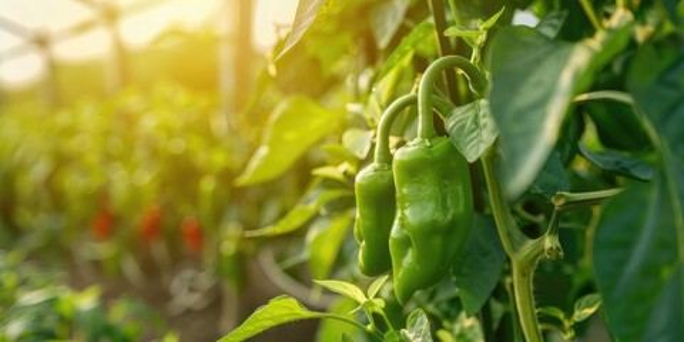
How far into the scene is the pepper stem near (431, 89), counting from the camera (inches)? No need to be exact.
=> 30 inches.
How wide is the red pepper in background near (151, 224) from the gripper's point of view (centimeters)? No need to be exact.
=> 4 centimeters.
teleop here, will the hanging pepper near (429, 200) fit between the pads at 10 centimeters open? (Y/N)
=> Y.
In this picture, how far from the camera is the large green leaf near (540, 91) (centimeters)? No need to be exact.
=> 57 centimeters.
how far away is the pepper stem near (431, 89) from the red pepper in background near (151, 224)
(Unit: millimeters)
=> 1741 millimeters.
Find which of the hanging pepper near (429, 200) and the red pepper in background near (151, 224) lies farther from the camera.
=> The red pepper in background.
